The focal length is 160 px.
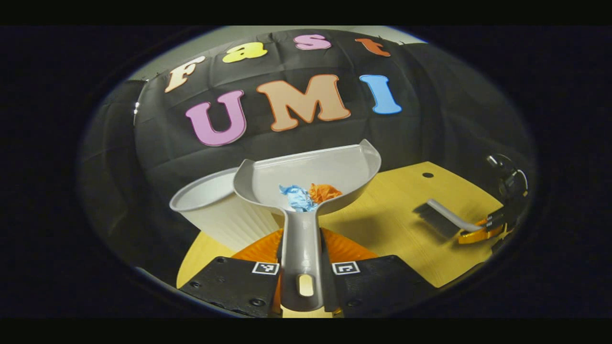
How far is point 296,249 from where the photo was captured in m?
0.103

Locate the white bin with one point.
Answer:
(210, 210)

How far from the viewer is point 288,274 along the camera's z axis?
7.8 cm

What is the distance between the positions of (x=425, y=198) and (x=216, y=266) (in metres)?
0.553

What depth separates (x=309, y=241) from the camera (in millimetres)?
107

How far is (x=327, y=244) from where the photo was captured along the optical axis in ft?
0.322

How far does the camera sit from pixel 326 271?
0.219 ft

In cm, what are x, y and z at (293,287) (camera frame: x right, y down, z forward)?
(-0.7, 7.9, 6.7)

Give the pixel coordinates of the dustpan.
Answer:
(311,179)

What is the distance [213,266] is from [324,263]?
0.066 metres

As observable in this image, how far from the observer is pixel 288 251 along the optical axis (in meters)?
0.096

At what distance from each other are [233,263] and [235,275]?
0.012 meters

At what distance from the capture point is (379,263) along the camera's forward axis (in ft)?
0.206

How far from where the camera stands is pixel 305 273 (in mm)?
82

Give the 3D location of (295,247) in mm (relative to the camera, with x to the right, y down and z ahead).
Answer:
(-8, 65, 104)
